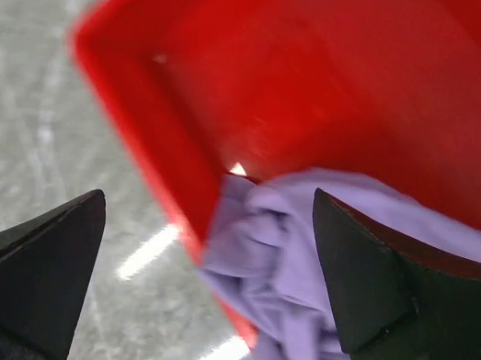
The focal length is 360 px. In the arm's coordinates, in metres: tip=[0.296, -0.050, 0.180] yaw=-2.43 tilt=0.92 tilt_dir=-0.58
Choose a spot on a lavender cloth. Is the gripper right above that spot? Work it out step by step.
Lavender cloth: at (260, 264)
Where the gripper would land: (268, 180)
Gap right in the image ≈ 0.000 m
Gap up in the image ≈ -0.055 m
Image right, in the arm's axes = (cos(yaw), sin(yaw)) = (cos(-2.43), sin(-2.43)) = (-0.757, -0.653)
Image up, in the arm's axes = (-sin(yaw), cos(yaw)) = (0.653, -0.757)
Move = gap right * image right + gap up * image up = 0.000 * (-0.757, -0.653) + (-0.055) * (0.653, -0.757) = (-0.036, 0.042) m
Goal = tip + move = (0.296, -0.050) + (-0.036, 0.042) = (0.260, -0.008) m
Distance to move = sqrt((-0.036)^2 + 0.042^2) = 0.055 m
Lined up (within 0.02 m)? 0.055 >= 0.02, so no
